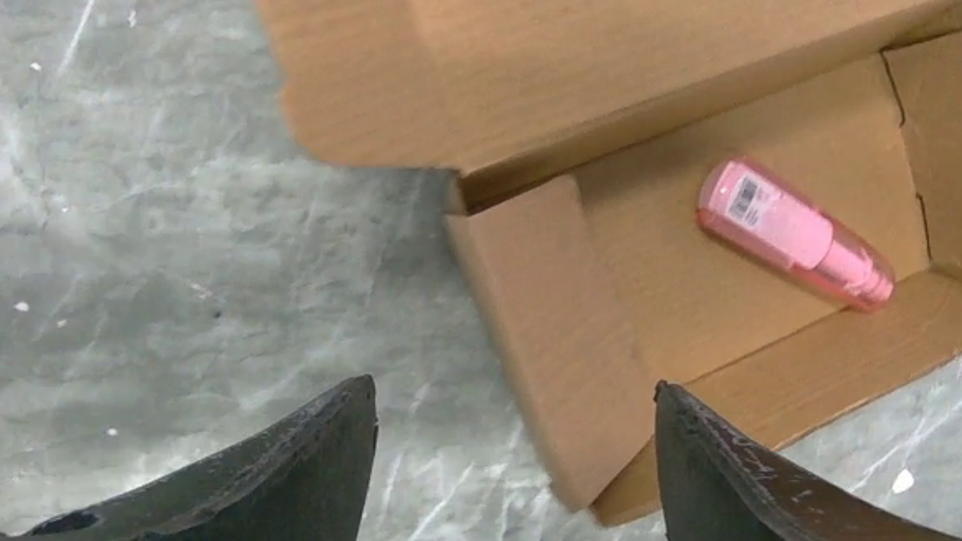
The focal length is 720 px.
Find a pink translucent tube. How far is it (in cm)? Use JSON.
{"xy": [757, 214], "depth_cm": 24.3}
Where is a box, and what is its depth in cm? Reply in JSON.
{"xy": [552, 50], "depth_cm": 18.3}
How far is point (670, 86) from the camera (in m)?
0.194
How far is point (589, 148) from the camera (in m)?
0.220
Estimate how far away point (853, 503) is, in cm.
8.5
